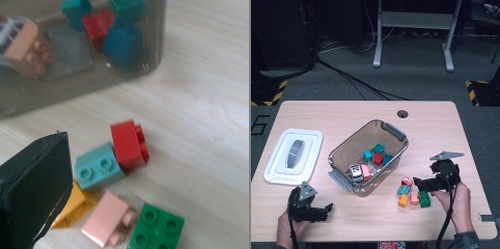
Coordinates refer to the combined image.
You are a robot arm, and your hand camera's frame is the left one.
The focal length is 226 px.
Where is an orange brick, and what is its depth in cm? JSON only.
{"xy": [74, 205], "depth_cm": 15.8}
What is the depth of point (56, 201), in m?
0.077
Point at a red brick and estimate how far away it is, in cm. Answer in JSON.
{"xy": [129, 143], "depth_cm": 17.3}
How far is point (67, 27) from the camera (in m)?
0.146
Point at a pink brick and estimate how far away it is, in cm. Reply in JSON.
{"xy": [108, 223], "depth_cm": 15.1}
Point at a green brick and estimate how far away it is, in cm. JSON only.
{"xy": [157, 227], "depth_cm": 15.8}
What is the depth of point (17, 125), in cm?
22.2
